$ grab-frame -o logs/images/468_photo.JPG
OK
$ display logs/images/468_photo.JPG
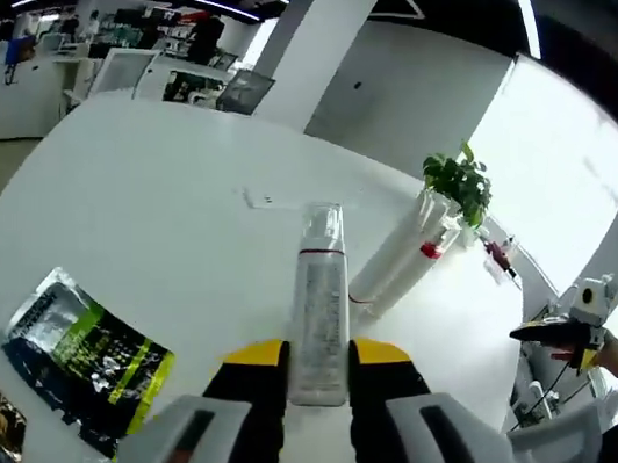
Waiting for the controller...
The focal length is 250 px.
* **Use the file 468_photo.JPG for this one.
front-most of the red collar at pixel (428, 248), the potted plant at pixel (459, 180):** the red collar
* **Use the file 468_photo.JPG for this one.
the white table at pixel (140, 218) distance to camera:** 260 mm
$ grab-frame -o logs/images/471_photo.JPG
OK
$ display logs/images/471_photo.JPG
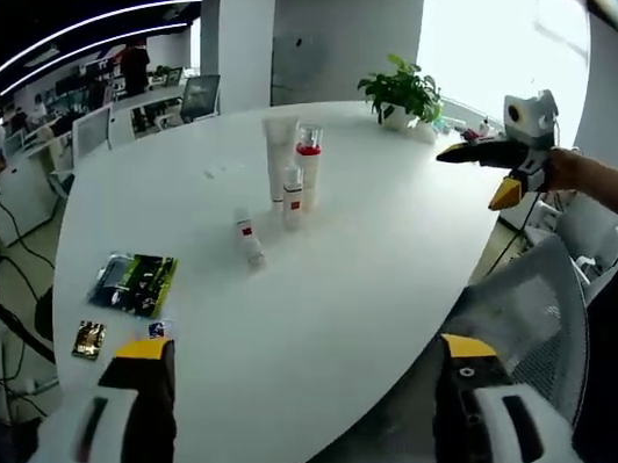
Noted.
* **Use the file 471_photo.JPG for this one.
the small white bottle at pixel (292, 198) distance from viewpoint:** 405 mm
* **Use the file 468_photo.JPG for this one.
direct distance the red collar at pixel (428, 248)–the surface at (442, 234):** 27 mm
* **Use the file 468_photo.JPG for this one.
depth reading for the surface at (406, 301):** 392 mm
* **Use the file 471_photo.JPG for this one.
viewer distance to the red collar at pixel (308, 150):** 417 mm
